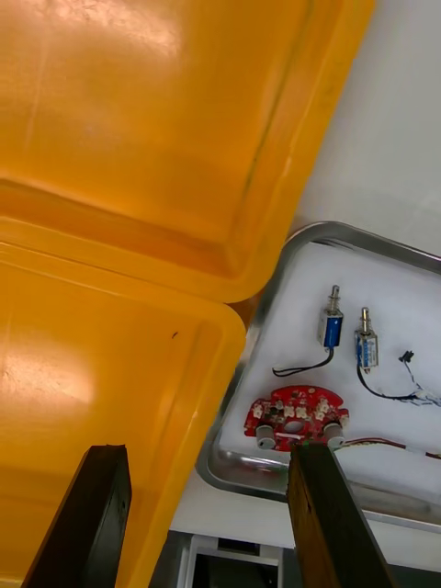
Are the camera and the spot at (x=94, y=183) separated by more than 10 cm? yes
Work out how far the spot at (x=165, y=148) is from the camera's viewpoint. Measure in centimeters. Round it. 25 cm
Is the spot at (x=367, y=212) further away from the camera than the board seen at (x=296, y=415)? no
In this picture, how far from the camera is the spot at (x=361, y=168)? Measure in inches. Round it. 10 in
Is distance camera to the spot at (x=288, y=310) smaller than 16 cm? no
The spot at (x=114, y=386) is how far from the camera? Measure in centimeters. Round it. 32 cm
